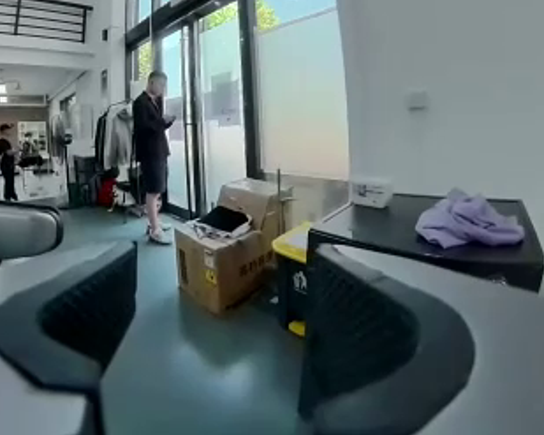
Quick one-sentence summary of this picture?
A gripper's dark fingers frame an indoor room with a cardboard box, a bin, a dark surface holding a cloth, and a person in dark clothes standing by tall windows.
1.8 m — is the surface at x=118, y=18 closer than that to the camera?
No.
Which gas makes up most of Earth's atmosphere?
Nitrogen
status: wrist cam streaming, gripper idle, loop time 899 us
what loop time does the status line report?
The reported loop time is 899 us.
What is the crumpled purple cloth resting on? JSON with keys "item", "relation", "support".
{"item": "purple cloth", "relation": "on", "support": "black-topped cabinet or table"}
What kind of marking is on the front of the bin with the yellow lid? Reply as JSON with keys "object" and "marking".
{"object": "bin", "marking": "white symbol"}
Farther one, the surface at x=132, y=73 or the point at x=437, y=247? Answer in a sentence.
Ranking the surface at x=132, y=73 and the point at x=437, y=247 by depth, the farther comes out as the surface at x=132, y=73.
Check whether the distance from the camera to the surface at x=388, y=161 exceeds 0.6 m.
Yes.
